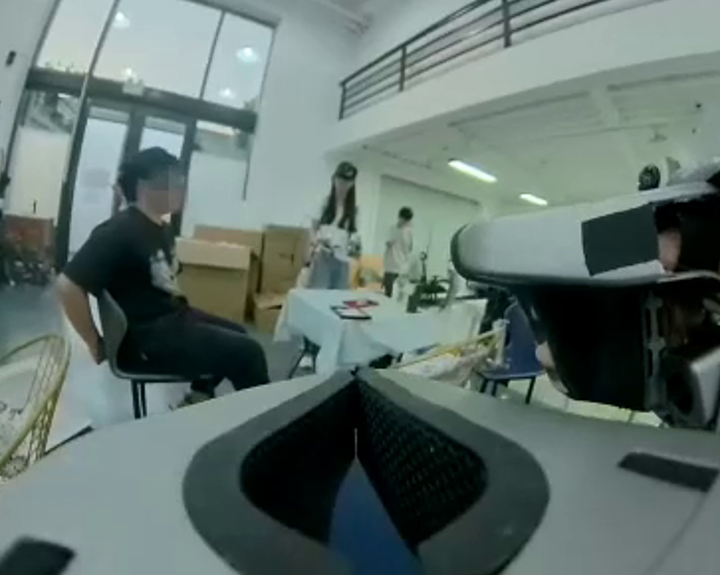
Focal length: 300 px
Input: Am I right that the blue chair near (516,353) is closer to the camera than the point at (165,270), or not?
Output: No
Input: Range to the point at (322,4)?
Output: Looks like 329 cm.
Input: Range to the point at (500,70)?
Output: Roughly 193 cm.
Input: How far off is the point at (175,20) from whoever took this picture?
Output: 274 cm from the camera.
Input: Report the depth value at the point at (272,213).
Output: That's 414 cm.
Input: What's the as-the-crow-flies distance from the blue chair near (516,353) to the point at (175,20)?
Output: Estimated: 548 cm.
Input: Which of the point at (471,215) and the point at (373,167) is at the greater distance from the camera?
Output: My answer is the point at (471,215).
